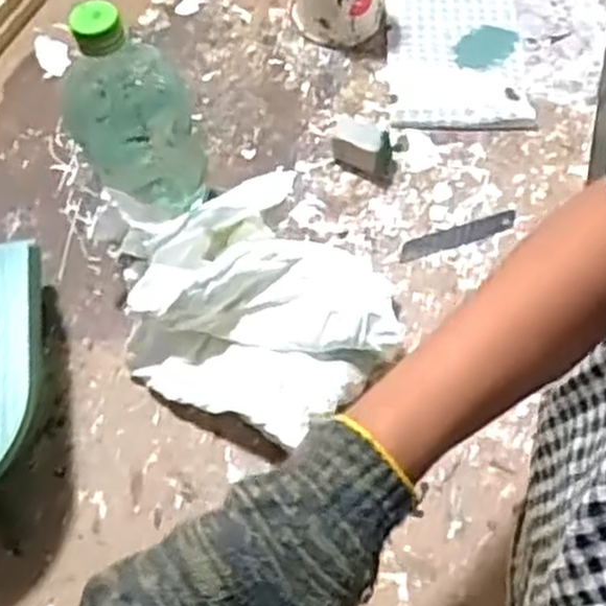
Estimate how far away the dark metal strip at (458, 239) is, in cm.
66.0
